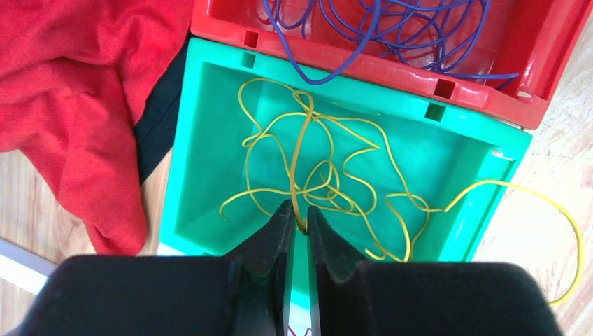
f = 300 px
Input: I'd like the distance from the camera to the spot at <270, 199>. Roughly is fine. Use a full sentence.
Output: From the lens, the spot at <270, 199> is about 239 millimetres away.
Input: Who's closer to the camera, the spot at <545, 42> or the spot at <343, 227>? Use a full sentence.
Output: Looking at the spot at <545, 42> and the spot at <343, 227>, the camera sits closer to the spot at <545, 42>.
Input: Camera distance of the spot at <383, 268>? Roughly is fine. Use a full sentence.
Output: The distance from the camera to the spot at <383, 268> is 34 millimetres.
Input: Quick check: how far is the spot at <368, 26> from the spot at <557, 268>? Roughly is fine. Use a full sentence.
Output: Going straight from the spot at <368, 26> to the spot at <557, 268> covers 200 millimetres.
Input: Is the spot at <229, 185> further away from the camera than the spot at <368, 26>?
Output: Yes
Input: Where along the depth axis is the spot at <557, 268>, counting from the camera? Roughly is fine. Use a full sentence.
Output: Looking through the camera, the spot at <557, 268> is about 195 millimetres away.
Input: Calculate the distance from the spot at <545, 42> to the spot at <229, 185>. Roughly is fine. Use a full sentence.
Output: The real-world distance between the spot at <545, 42> and the spot at <229, 185> is approximately 200 millimetres.
